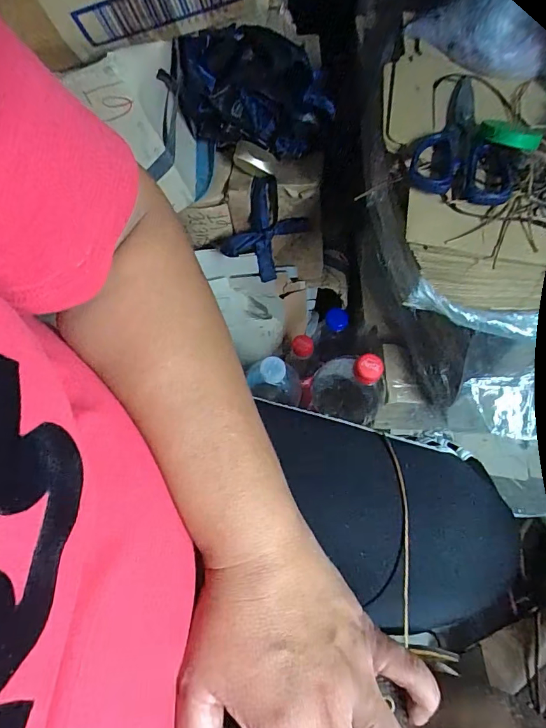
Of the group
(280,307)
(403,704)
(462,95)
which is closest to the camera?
(403,704)

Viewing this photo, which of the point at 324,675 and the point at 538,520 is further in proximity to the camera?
the point at 538,520

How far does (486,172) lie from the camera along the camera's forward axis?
0.376 meters

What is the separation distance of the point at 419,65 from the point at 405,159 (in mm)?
134

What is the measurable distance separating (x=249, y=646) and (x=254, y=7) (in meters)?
0.494

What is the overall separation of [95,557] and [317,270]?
503mm

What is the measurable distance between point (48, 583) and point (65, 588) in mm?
12

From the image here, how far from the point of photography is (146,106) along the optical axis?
40.5 cm

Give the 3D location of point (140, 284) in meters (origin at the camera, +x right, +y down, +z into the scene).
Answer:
(-0.069, -0.041, 0.229)

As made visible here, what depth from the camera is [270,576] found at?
221 millimetres

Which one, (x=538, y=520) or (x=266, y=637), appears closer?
(x=266, y=637)

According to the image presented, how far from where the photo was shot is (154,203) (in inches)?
9.51

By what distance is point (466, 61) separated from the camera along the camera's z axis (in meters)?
0.430

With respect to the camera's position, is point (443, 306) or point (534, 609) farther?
point (534, 609)

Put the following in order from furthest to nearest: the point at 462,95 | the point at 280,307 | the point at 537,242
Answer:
1. the point at 280,307
2. the point at 462,95
3. the point at 537,242

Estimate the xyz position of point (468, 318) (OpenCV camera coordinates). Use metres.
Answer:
(0.159, -0.037, 0.360)

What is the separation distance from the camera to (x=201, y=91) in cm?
48.7

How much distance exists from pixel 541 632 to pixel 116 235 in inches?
25.93

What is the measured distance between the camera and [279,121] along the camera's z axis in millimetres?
505

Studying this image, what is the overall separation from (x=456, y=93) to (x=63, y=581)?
49.5 cm

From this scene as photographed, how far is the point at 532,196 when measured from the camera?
367 millimetres

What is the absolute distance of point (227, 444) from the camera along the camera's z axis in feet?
0.749

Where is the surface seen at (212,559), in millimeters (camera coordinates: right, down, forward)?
(-31, 100, 228)
